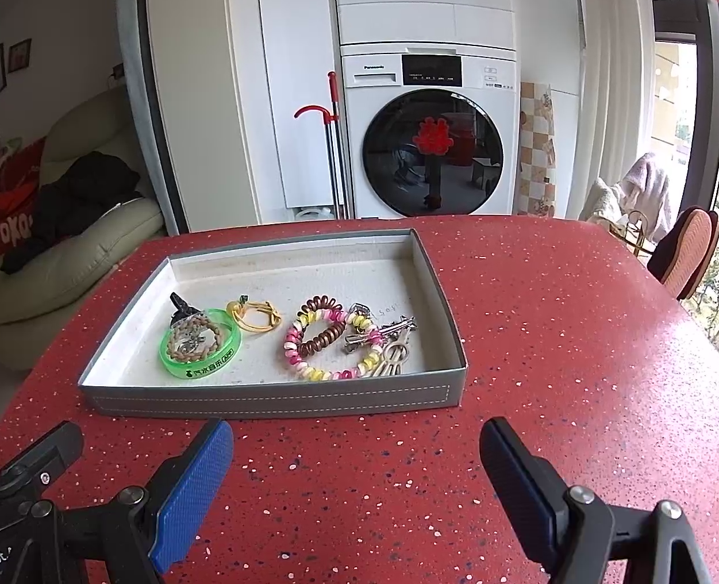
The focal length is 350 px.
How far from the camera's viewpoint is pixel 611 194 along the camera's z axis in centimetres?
65.8

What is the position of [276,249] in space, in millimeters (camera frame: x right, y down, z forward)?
(-91, -48, 383)

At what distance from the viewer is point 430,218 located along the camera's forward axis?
1.612 ft

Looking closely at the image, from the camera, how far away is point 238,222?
105.5 centimetres

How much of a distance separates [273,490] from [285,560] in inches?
1.77

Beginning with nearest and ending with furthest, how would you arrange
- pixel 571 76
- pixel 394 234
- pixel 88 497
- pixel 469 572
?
1. pixel 469 572
2. pixel 88 497
3. pixel 394 234
4. pixel 571 76

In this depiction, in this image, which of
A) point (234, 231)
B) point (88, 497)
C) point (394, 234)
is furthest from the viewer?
point (234, 231)

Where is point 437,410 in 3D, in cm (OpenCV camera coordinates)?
(5.2, 7.8, 22.2)

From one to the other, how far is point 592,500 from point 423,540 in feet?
0.398

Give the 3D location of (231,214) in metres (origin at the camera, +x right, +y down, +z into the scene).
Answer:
(-0.395, -0.248, 1.039)

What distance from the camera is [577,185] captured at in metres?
1.030

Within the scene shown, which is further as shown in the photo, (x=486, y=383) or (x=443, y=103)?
(x=443, y=103)

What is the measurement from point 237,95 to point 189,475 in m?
1.008

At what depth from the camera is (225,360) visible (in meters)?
0.263

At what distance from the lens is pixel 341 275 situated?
1.212 feet

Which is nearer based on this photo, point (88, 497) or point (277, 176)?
point (88, 497)

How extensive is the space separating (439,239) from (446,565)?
0.365 m

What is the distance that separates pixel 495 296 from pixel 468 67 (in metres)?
1.018

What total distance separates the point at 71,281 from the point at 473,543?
107.8 cm

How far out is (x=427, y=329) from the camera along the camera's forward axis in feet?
0.935

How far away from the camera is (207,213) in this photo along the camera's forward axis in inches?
40.91

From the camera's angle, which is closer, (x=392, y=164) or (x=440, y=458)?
(x=440, y=458)

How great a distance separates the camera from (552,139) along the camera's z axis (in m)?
1.114
